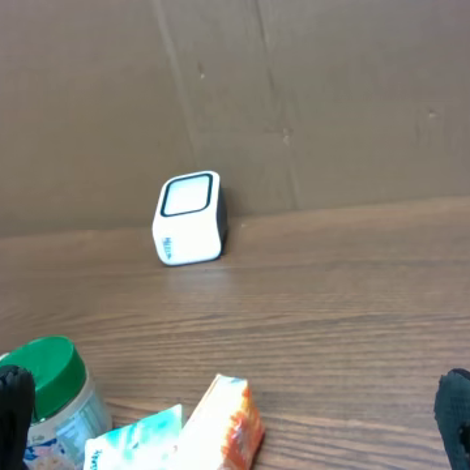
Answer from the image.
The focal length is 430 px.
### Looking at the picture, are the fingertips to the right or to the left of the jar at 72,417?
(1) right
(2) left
1

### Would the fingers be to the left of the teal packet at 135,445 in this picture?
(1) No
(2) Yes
1

